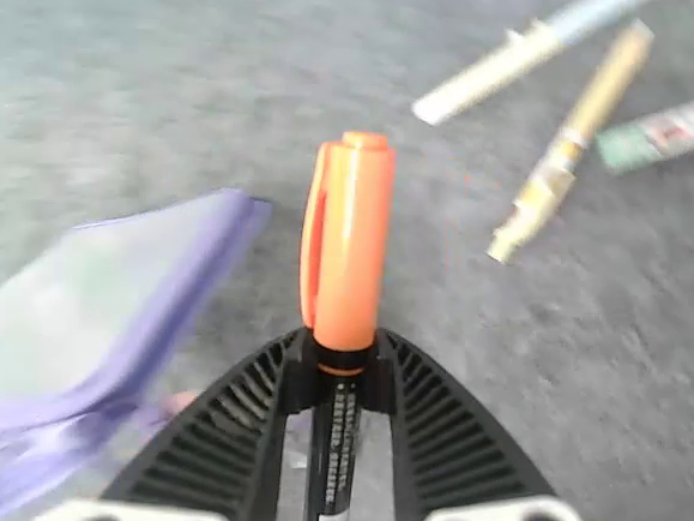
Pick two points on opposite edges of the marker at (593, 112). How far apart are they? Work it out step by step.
Actual size ≈ 14.6 cm
Edge pixels: (500, 260), (647, 28)
Size in pixels = √((647 − 500)² + (260 − 28)²) = 275 px
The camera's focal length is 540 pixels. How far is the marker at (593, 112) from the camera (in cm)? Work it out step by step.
Distance = focal length × actual size / size in pixels = 540 × 14.6 / 275 = 28.7 cm
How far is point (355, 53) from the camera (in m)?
0.328
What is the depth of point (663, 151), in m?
0.280
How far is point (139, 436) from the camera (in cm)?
32.6
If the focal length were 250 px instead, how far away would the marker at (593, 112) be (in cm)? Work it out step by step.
Distance = focal length × actual size / size in pixels = 250 × 14.6 / 275 = 13.3 cm
